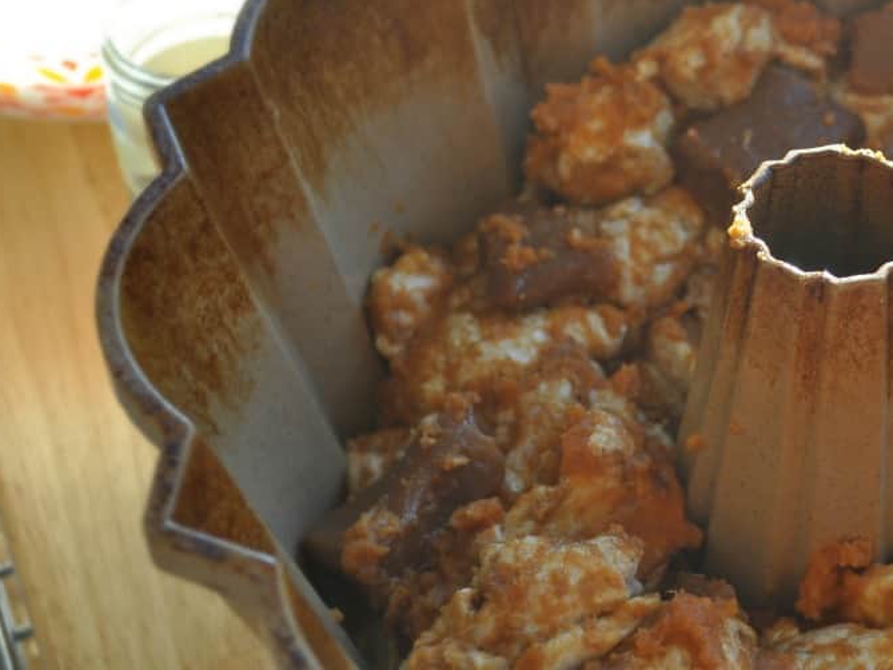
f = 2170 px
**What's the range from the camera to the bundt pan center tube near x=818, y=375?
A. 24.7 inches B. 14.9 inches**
B

